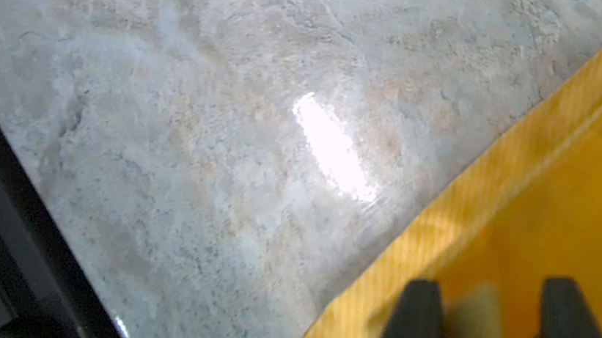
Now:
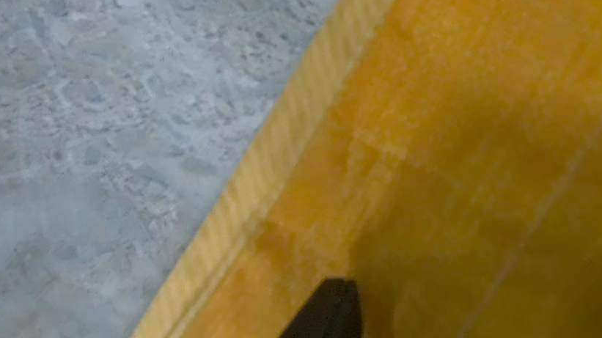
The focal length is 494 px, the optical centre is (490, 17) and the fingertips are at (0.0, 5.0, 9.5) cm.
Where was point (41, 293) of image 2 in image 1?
[438, 59]
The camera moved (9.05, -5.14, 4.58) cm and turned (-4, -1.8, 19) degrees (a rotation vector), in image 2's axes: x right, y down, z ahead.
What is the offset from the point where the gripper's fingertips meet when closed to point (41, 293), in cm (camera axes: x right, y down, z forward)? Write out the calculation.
Match in image 1: (438, 59)
Lens distortion: small
Corrected for the turn = (438, 59) rotated by (4, 1.8, -19) degrees = (464, 37)
Disparity in x = 464 - 41 = 423 px
Pixels from centre = 464 - 490 = -26 px
Depth = (focal length * move right - pixels from centre * move ahead) / disparity = (494 * 9.05 - (-26) * 4.58) / 423 = (4470.7 - (-119.08)) / 423 = 4589.78 / 423 = 10.9 cm
Right of the camera ≈ -10.0 cm
Down from the camera ≈ 5.7 cm
From the fingertips = (right, down, depth) - fingertips = (-10.0, 5.7, 10.9) - (0.0, 5.0, 9.5) = (-10.0, 0.7, 1.4) cm
If I closed now, would that point be between the fingertips? no
